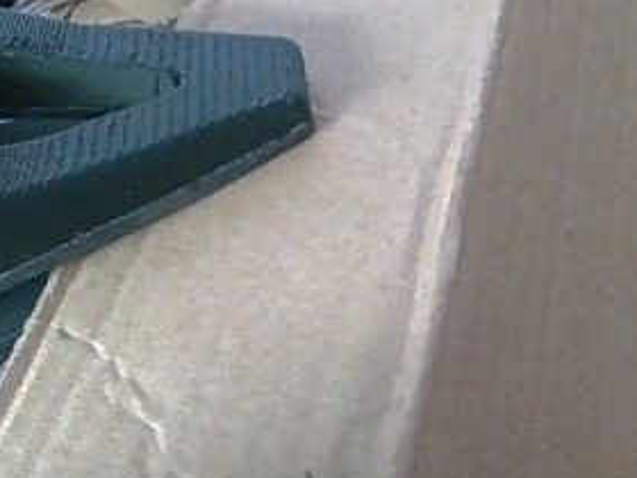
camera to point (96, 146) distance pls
9.9 cm
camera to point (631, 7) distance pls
14.5 cm
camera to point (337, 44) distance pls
11.8 cm
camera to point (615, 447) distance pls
10.3 cm
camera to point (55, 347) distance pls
9.4 cm
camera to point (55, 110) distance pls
12.1 cm
